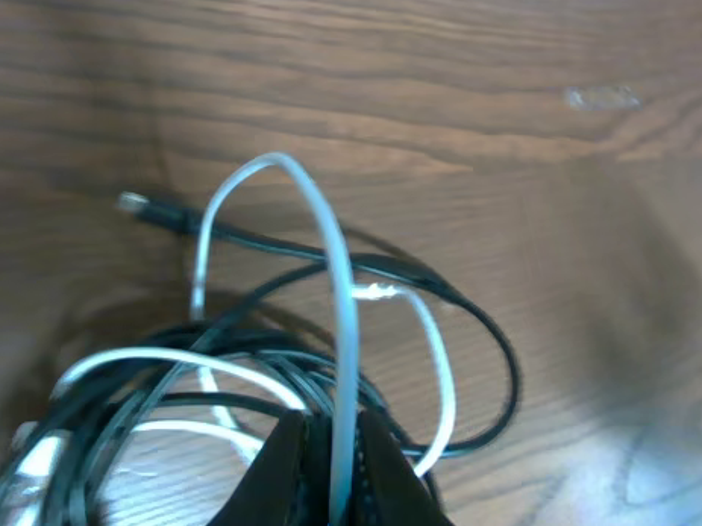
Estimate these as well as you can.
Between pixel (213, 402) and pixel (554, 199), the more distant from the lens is pixel (554, 199).
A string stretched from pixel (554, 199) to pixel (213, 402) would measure 239 mm.
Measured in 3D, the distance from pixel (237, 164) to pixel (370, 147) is 71 mm.
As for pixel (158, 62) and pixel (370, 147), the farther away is pixel (370, 147).
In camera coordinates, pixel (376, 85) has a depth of 255 mm.
